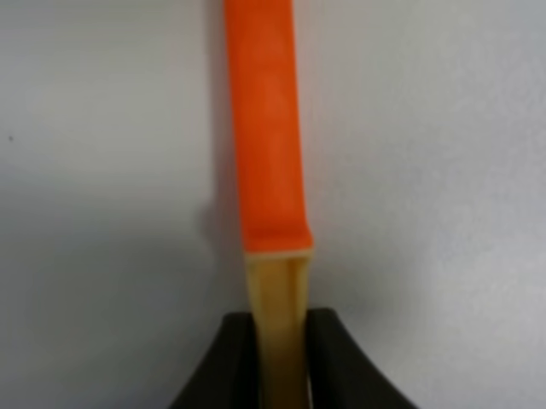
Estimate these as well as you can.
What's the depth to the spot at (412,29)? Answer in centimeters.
11.3 centimeters.
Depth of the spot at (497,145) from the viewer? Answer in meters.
0.117 meters.
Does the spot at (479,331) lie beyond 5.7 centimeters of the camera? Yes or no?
Yes.
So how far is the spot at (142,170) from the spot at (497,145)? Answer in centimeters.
8.0 centimeters.
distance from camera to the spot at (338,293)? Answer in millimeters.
119 millimeters.
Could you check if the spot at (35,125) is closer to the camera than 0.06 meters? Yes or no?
No.
